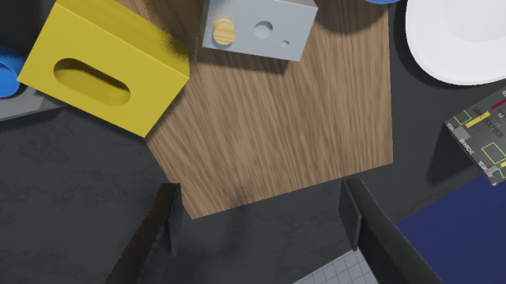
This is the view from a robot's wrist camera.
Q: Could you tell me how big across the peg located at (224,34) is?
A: 1.8 cm
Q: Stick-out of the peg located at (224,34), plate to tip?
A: 1.1 cm
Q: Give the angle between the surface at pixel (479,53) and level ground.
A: 20°
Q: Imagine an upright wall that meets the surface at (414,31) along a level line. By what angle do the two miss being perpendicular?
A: 30°
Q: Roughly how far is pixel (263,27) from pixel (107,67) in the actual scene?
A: 13.3 cm
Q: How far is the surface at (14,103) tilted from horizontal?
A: 90°
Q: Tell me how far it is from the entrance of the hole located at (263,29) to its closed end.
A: 0.8 cm
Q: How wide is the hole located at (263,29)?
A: 1.6 cm
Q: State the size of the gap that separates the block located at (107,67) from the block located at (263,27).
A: 2.2 cm
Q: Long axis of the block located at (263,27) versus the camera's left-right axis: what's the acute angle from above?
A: 14°
